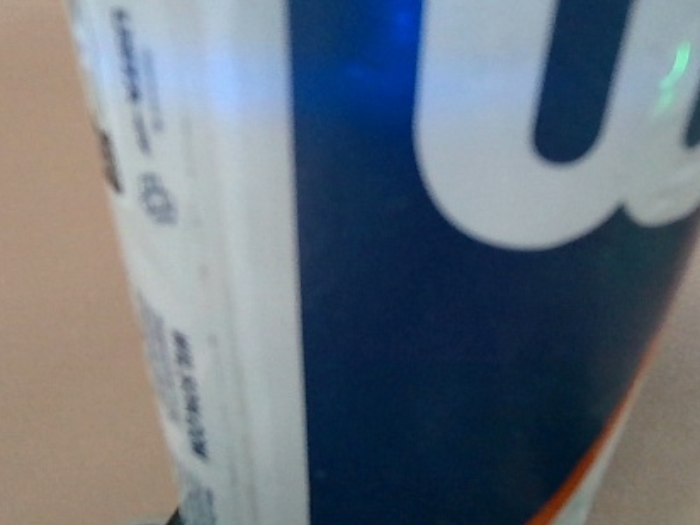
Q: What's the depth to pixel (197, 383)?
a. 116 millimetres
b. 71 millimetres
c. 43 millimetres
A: b
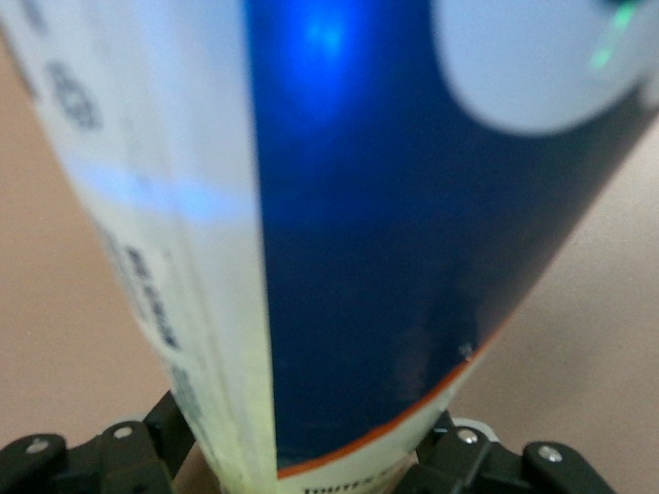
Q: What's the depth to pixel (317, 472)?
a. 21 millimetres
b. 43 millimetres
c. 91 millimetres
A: c
